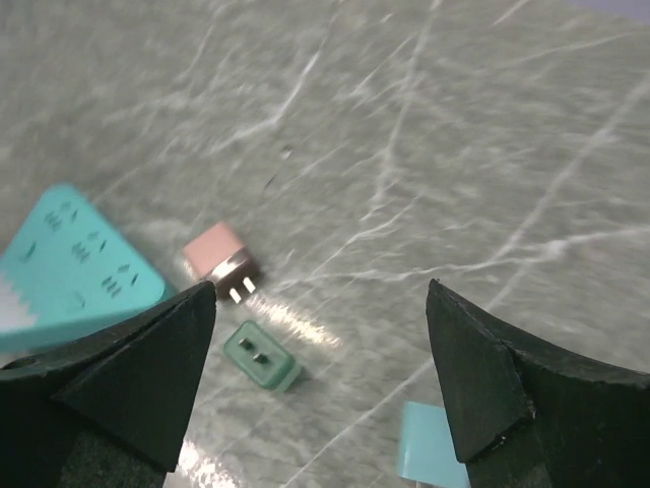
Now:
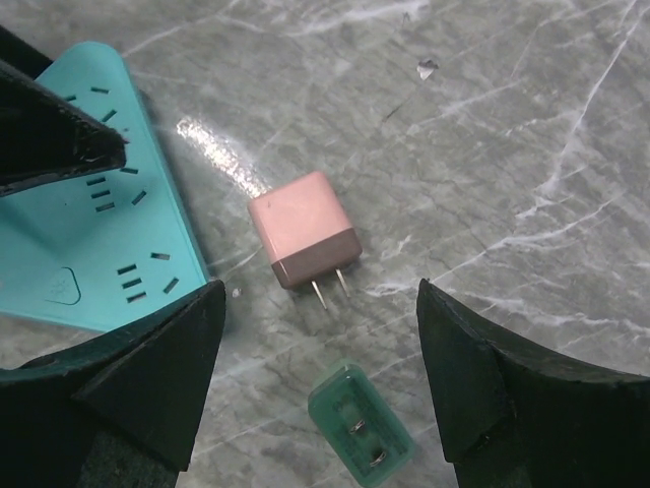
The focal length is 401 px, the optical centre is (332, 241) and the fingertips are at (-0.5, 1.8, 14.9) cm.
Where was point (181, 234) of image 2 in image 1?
[144, 269]
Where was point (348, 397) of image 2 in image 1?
[246, 336]
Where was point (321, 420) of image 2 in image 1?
[231, 354]
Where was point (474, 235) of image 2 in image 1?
[335, 238]
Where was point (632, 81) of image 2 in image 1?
[417, 123]
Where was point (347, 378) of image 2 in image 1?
[244, 326]
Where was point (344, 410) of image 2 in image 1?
[244, 344]
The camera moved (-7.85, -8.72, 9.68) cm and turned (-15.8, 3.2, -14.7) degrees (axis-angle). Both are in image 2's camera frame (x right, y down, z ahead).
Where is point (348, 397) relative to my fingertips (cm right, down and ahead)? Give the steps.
Same point in image 1: (246, 336)
Lens distortion: small
With the camera's turn undone = (246, 336) rotated by (15.8, -3.2, 14.7) degrees = (217, 198)
Shift in y = 198 − 397 = -199 px
Pixels from centre = 198 − 241 = -43 px
Depth = (focal length × move down − pixels from centre × move ahead) ÷ shift = (401 × (-8.72) − (-43) × 9.68) ÷ (-199) = (-3496.72 − (-416.24)) ÷ (-199) = -3080.48 ÷ (-199) = 15.5 cm
Right of the camera = (x − centre x) × depth ÷ focal length = (348 − 332) × 15.5 ÷ 401 = 0.6 cm
Down from the camera = (y − centre y) × depth ÷ focal length = (397 − 241) × 15.5 ÷ 401 = 6.0 cm
Offset = (right, down, depth) − fingertips = (0.6, 6.0, 15.5) − (-0.5, 1.8, 14.9) = (1.1, 4.2, 0.6) cm
Between the fingers? no
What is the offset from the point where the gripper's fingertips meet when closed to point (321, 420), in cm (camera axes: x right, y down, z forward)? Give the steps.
Same point in image 1: (231, 354)
Lens distortion: small
With the camera's turn undone = (231, 354) rotated by (15.8, -3.2, 14.7) degrees = (199, 211)
Shift in y = 211 − 420 = -209 px
Pixels from centre = 211 − 241 = -30 px
Depth = (focal length × move down − pixels from centre × move ahead) ÷ shift = (401 × (-8.72) − (-30) × 9.68) ÷ (-209) = (-3496.72 − (-290.4)) ÷ (-209) = -3206.32 ÷ (-209) = 15.3 cm
Right of the camera = (x − centre x) × depth ÷ focal length = (321 − 332) × 15.3 ÷ 401 = -0.4 cm
Down from the camera = (y − centre y) × depth ÷ focal length = (420 − 241) × 15.3 ÷ 401 = 6.8 cm
Offset = (right, down, depth) − fingertips = (-0.4, 6.8, 15.3) − (-0.5, 1.8, 14.9) = (0.1, 5.0, 0.4) cm
Between the fingers? no
